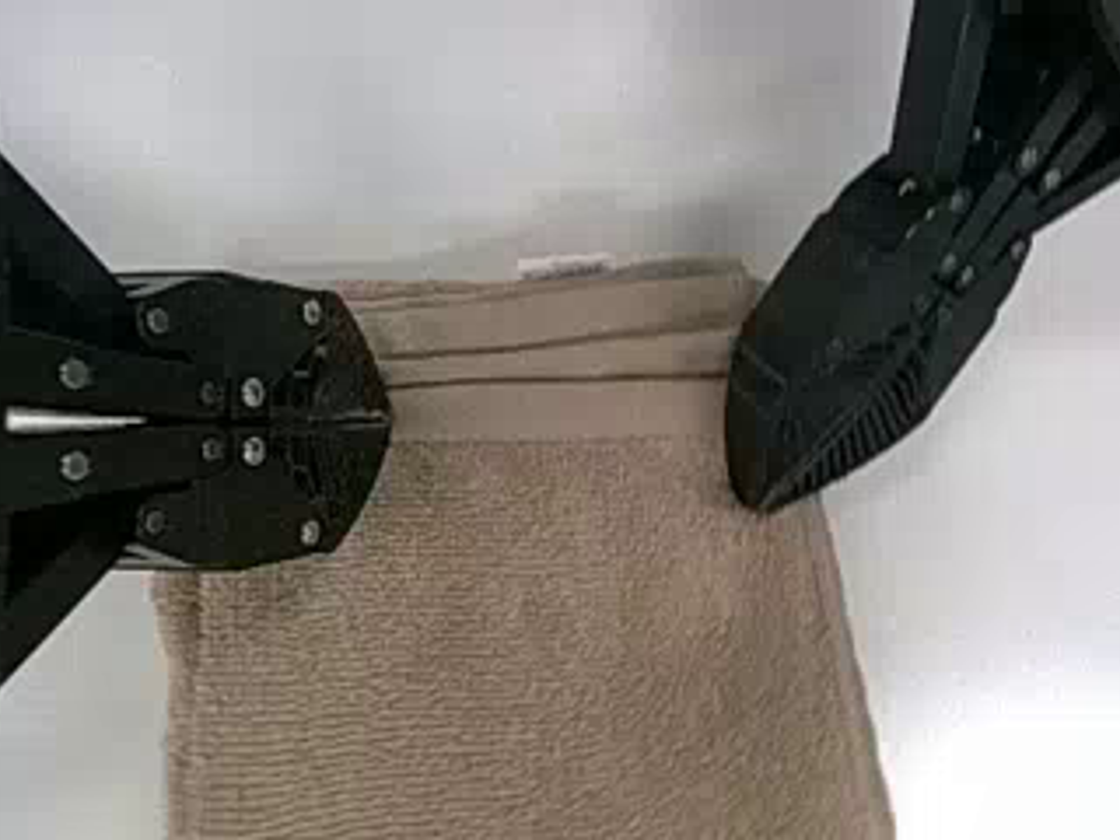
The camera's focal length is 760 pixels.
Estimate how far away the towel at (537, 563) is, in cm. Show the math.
True size ≈ 18.8 cm
Opposite edges: (154, 587), (832, 546)
Size in pixels = sqrt((832 - 154)^2 + (587 - 546)^2) = 679 px
Distance = focal length * true size / size in pixels = 760 * 18.8 / 679 = 21.0 cm
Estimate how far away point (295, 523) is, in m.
0.164
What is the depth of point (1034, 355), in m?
0.273
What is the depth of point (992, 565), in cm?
26.6
